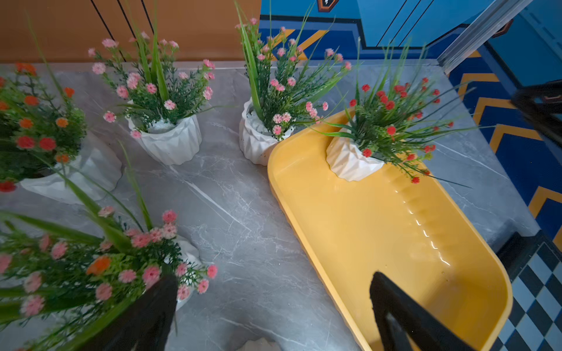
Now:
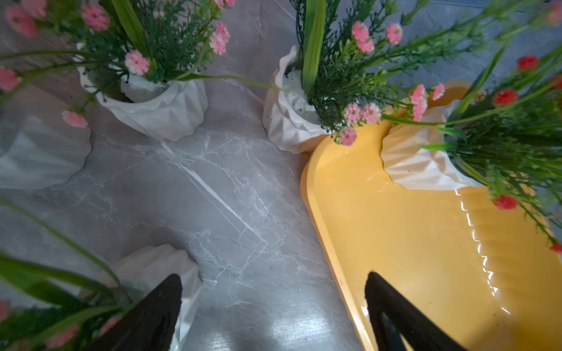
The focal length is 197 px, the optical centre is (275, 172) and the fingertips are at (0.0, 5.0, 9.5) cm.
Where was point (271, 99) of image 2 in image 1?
[241, 127]
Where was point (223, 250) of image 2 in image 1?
[217, 238]
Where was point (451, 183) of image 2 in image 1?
[366, 165]
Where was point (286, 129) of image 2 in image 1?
[252, 143]
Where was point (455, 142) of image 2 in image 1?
[351, 134]
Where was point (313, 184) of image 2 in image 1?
[273, 177]
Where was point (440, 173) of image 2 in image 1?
[357, 159]
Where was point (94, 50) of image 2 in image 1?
[144, 104]
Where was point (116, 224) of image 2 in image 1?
[137, 225]
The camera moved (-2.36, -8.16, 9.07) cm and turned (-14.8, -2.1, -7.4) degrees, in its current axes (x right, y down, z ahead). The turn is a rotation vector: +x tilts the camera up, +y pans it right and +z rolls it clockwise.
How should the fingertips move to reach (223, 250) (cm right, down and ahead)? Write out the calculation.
Match in image 1: (217, 238)
Lens distortion: small
Corrected for the turn = (217, 238) rotated by (14.8, 2.1, 7.4) degrees = (223, 178)
Parallax in y = 178 - 250 = -72 px
Pixels from centre = 178 - 172 = 6 px
Depth = (focal length * move down - pixels from centre * move ahead) / parallax = (197 * (-8.16) - 6 * 9.07) / (-72) = (-1607.52 - 54.42) / (-72) = -1661.94 / (-72) = 23.1 cm
Right of the camera ~ -6.0 cm
Down from the camera ~ 8.6 cm
Offset = (right, down, depth) - fingertips = (-6.0, 8.6, 23.1) - (0.0, 5.0, 9.5) = (-6.0, 3.6, 13.6) cm
Between the fingers? no
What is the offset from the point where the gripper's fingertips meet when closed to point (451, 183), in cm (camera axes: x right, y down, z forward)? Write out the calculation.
Match in image 1: (366, 165)
Lens distortion: small
Corrected for the turn = (366, 165) rotated by (14.8, 2.1, 7.4) degrees = (382, 125)
Parallax in x = 382 - 451 = -69 px
Pixels from centre = 382 - 275 = 107 px
Depth = (focal length * move right - pixels from centre * move ahead) / parallax = (197 * (-2.36) - 107 * 9.07) / (-69) = (-464.92 - 970.49) / (-69) = -1435.41 / (-69) = 20.8 cm
Right of the camera = (x - centre x) * depth / focal length = (451 - 275) * 20.8 / 197 = 18.6 cm
Down from the camera = (y - centre y) * depth / focal length = (183 - 172) * 20.8 / 197 = 1.2 cm
Offset = (right, down, depth) - fingertips = (18.6, 1.2, 20.8) - (0.0, 5.0, 9.5) = (18.6, -3.8, 11.3) cm
Between the fingers? no
